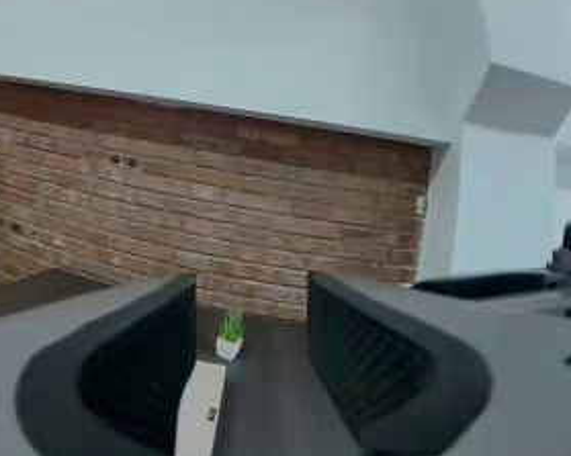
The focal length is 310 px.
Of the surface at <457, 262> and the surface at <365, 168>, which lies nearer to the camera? The surface at <457, 262>
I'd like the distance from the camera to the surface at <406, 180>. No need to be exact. Roughly 43 inches
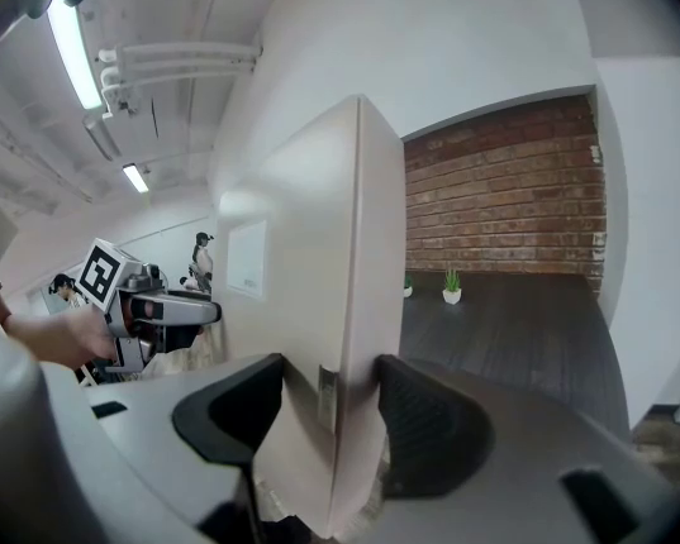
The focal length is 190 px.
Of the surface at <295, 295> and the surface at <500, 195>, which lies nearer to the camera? The surface at <295, 295>
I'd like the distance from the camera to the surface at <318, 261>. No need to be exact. Roughly 3 inches
